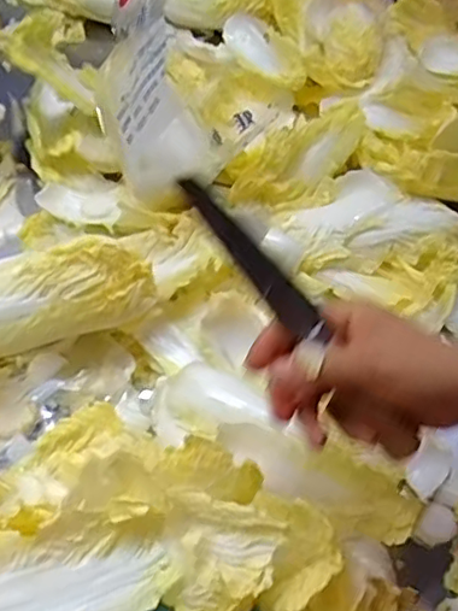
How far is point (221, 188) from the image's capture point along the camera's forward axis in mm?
605

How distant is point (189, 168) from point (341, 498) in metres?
0.272

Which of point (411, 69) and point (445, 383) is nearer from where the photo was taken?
point (445, 383)

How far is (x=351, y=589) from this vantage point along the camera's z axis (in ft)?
1.323

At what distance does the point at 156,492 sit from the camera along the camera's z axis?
0.390 metres

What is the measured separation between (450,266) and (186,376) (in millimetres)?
223

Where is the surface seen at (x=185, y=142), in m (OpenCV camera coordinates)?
(-0.034, -0.126, 0.538)

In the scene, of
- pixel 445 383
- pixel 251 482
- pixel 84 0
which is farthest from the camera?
pixel 84 0

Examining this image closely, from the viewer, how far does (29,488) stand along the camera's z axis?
468 mm

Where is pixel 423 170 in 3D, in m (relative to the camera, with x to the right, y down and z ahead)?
(0.159, -0.110, 0.550)

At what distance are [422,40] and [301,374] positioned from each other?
43.3 centimetres

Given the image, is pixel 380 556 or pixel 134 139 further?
pixel 134 139

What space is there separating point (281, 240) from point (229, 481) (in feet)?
0.660

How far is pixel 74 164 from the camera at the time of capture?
0.618 m

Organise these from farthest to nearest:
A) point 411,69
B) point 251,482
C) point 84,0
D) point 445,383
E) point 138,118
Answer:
point 84,0 > point 411,69 > point 138,118 > point 251,482 > point 445,383

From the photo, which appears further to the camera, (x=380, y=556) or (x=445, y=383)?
(x=380, y=556)

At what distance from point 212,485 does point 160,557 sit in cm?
4.8

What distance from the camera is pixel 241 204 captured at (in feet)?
1.863

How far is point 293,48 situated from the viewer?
623 mm

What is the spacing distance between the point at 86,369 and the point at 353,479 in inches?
8.15

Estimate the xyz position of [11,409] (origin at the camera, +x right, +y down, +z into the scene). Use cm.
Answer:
(-15.0, 7.1, 50.0)

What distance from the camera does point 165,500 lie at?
392 mm

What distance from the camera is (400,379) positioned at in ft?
1.167
